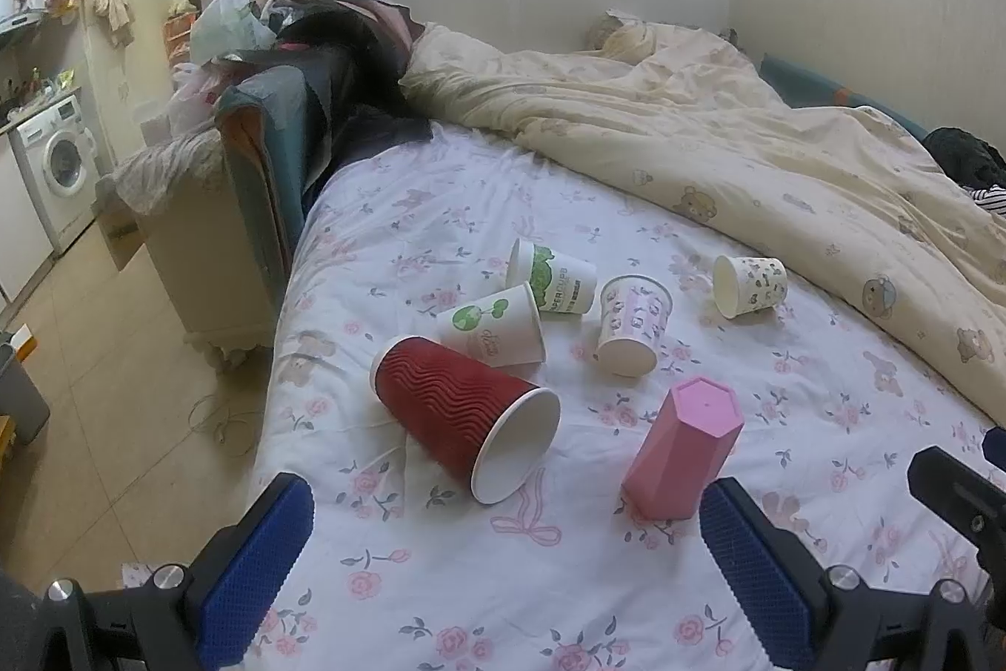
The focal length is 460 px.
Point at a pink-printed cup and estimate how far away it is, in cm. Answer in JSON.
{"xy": [633, 325], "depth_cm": 37.0}
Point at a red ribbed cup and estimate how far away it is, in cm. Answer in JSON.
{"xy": [462, 425], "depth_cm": 27.1}
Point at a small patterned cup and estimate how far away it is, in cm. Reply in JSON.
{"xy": [751, 285], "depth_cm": 42.6}
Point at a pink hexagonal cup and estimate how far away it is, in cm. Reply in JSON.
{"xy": [684, 455], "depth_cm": 26.1}
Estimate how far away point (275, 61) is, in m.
0.573
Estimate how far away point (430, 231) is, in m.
0.549
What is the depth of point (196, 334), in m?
0.893
